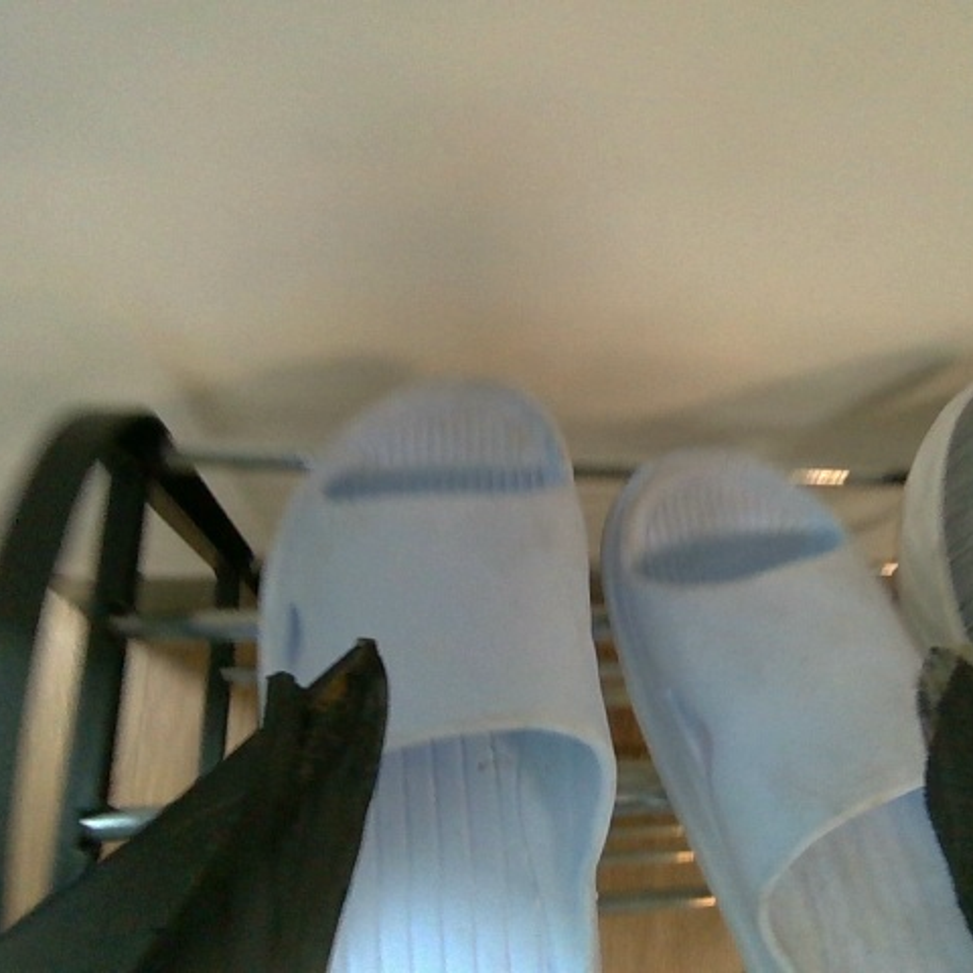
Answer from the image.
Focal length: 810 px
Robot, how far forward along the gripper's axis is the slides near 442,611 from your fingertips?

0.086 m

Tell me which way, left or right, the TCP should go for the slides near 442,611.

Left

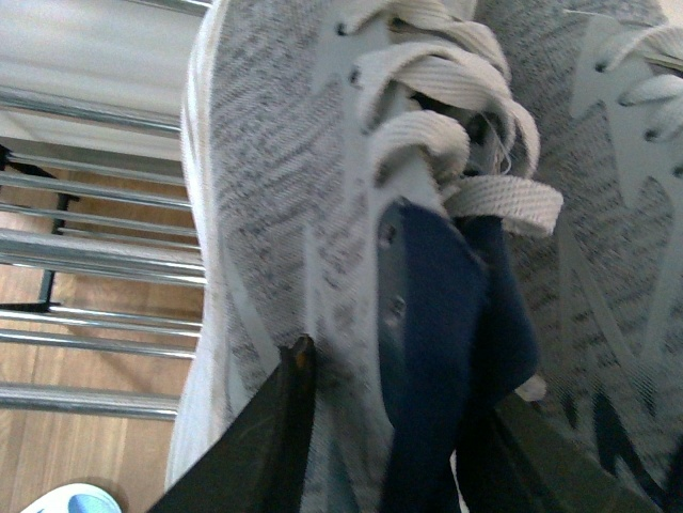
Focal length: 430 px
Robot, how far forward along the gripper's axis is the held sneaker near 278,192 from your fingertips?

0.025 m

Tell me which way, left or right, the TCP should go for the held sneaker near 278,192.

Left

